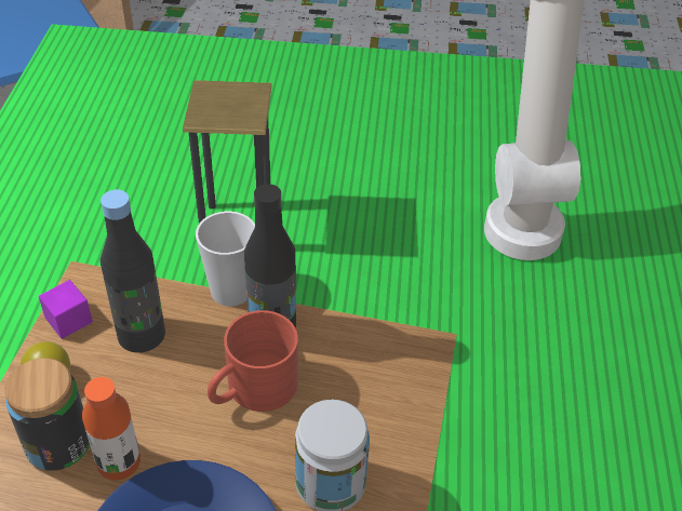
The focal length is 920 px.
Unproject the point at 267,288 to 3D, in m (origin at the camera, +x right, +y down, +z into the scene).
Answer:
(-0.085, 0.039, 1.067)

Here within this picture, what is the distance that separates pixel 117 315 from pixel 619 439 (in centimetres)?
60.1

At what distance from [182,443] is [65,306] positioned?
9.10 inches

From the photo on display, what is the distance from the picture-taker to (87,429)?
3.124 ft

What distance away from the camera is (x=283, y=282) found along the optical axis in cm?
106.7

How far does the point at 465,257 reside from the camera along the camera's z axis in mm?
1262

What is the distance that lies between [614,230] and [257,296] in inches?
21.15

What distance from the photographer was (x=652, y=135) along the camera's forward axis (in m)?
1.456

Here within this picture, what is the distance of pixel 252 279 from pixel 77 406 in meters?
0.240

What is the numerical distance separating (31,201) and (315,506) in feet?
2.079

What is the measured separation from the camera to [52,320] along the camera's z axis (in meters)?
1.132

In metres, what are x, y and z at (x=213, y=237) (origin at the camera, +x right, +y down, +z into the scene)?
(-0.162, -0.023, 1.167)

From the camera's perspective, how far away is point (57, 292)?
113.7 cm

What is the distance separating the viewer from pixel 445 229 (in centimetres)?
129.8

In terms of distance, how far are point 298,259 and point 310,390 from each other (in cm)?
21.5

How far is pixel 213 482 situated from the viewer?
0.999m

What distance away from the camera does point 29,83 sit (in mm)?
1508

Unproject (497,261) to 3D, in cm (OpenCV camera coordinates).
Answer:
(21.2, 0.9, 125.8)
